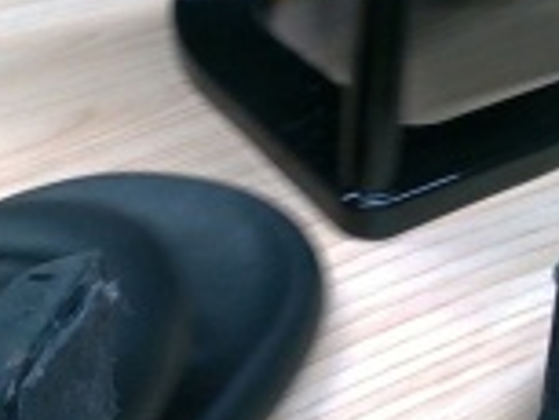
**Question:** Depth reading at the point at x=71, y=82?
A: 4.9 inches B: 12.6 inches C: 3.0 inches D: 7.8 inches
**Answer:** B

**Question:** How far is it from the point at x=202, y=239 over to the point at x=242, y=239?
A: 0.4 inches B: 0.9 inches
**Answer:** A

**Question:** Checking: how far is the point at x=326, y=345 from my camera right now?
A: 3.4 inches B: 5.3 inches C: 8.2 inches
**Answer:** C

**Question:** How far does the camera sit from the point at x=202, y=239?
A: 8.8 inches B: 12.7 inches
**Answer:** A

